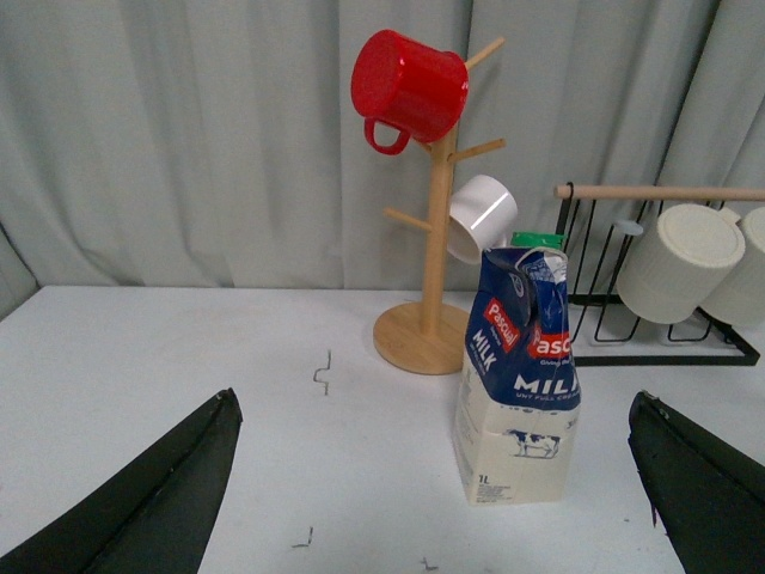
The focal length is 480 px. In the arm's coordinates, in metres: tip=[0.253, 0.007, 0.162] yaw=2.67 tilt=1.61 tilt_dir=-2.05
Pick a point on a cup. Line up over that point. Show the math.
Cup: at (408, 84)
Spot straight below the gripper: below the image
Gap right in the image: about 0.009 m
Gap up in the image: about 0.292 m
Image right, in the arm's axes = (cos(yaw), sin(yaw)) = (cos(2.67), sin(2.67)) = (-0.891, 0.454)
Image up, in the arm's axes = (-sin(yaw), cos(yaw)) = (-0.454, -0.891)
Move = gap right * image right + gap up * image up = 0.009 * (-0.891, 0.454) + 0.292 * (-0.454, -0.891) = (-0.141, -0.256) m
Goal = tip + move = (0.253, 0.007) + (-0.141, -0.256) = (0.112, -0.249) m
Distance to move = sqrt((-0.141)^2 + (-0.256)^2) = 0.292 m
Lined up before the move (within 0.02 m)? 0.292 >= 0.02, so no
